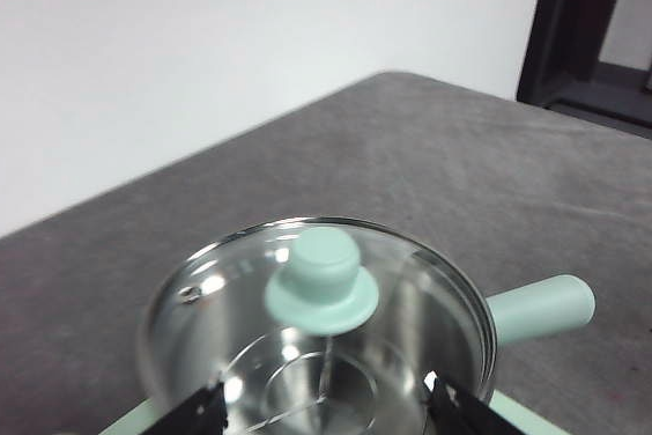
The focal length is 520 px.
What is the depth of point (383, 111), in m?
0.778
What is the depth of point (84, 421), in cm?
36.2
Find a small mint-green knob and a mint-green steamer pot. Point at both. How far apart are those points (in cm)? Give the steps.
Small mint-green knob: pixel (321, 294), depth: about 21.3 cm
Mint-green steamer pot: pixel (324, 321), depth: about 21.5 cm
Gap across the image: about 1.1 cm
Depth gap = 21.5 - 21.3 = 0.2 cm
Distance = sqrt(gap across the image^2 + depth gap^2) = sqrt(1.1^2 + 0.2^2) = 1.1 cm
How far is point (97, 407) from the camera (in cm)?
37.1
